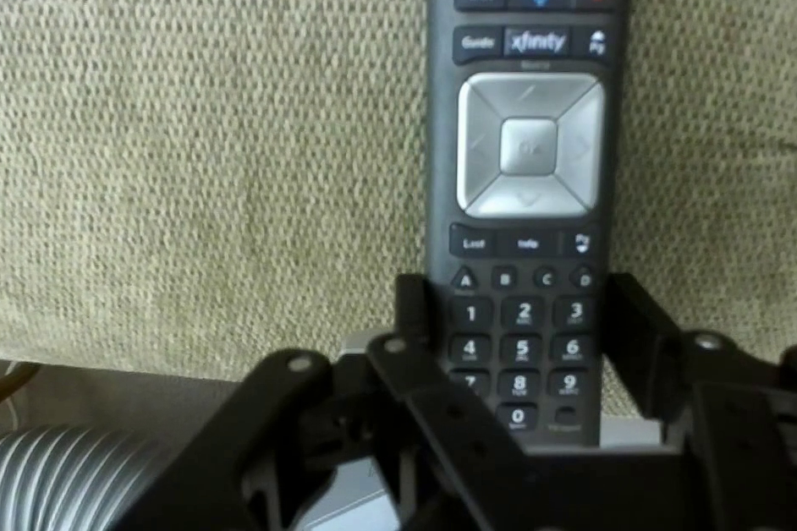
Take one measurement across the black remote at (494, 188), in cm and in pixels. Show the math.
Actual size ≈ 4.6 cm
Opposite edges: (429, 188), (612, 188)
Size in pixels = 612 − 429 = 183 px
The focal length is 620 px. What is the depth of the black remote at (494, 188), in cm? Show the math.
Depth = focal length × actual size ÷ size in pixels = 620 × 4.6 ÷ 183 = 15.6 cm
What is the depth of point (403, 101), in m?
0.172
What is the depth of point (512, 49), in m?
0.146
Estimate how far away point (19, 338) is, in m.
0.236
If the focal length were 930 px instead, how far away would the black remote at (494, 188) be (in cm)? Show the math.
Depth = focal length × actual size ÷ size in pixels = 930 × 4.6 ÷ 183 = 23.4 cm
